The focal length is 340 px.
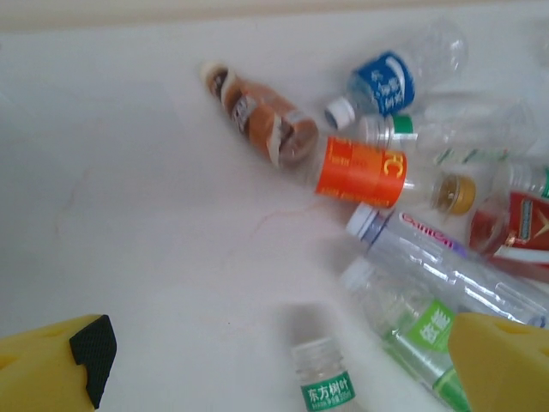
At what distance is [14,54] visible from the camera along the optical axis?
44.4 cm

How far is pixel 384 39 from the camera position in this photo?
0.438 metres

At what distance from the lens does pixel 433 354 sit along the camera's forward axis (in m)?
0.247

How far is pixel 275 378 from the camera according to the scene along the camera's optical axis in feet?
0.965

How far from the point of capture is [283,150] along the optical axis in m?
0.322

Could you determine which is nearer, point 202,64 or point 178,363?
point 178,363

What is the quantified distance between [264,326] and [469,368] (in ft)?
0.798

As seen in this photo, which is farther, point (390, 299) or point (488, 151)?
point (488, 151)

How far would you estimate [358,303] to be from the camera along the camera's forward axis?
0.956 feet

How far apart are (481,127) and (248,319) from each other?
0.301 meters

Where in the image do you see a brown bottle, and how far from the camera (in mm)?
[266, 124], 327 mm

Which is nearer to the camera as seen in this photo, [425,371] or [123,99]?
[425,371]

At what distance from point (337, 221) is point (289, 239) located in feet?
0.172

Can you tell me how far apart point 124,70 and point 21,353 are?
0.435m

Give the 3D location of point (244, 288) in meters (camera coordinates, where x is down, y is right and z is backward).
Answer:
(0.080, -0.029, -0.324)

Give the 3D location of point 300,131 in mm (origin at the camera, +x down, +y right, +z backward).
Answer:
(-69, 24, -316)

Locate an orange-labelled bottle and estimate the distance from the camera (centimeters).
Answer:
(360, 172), 30.1 centimeters

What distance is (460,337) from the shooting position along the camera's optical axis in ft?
0.292

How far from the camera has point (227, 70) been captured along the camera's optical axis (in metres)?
0.381
